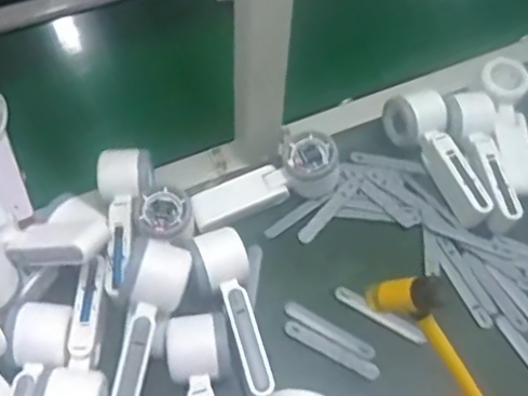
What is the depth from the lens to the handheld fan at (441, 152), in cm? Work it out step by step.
Opposite edges: (403, 94), (468, 227)
Physical span across the view ≈ 16.3 cm
Span in the image = √((468 − 403)² + (227 − 94)²) = 148 px
Focal length ≈ 620 px
Distance = focal length × physical span / span in the image = 620 × 16.3 / 148 = 68.3 cm
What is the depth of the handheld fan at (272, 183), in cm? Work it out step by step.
Opposite edges: (191, 200), (339, 159)
Physical span across the view ≈ 16.6 cm
Span in the image = √((339 − 191)² + (200 − 159)²) = 154 px
Distance = focal length × physical span / span in the image = 620 × 16.6 / 154 = 66.8 cm
